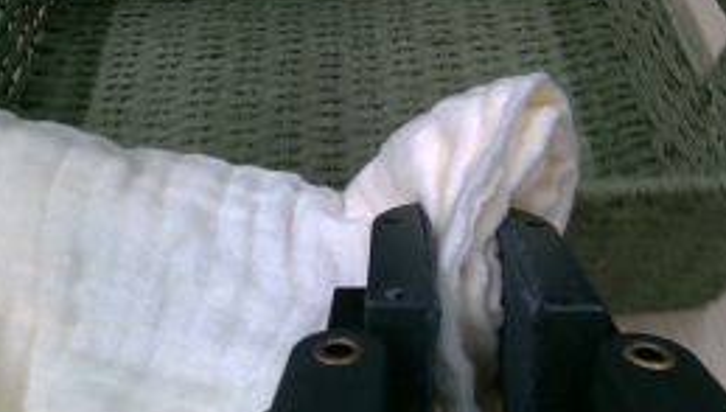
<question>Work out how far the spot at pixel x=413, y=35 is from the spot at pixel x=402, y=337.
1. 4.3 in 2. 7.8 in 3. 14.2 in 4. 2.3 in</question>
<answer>3</answer>
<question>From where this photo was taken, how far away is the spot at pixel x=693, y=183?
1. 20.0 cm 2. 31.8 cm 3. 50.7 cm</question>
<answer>1</answer>
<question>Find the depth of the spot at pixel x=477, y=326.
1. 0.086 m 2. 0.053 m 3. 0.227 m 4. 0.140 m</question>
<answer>1</answer>
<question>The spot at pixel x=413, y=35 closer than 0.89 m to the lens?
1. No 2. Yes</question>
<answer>2</answer>
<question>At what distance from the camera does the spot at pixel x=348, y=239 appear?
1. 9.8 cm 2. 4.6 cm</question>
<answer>1</answer>
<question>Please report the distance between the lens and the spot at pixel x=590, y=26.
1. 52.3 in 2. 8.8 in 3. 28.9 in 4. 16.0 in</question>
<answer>4</answer>
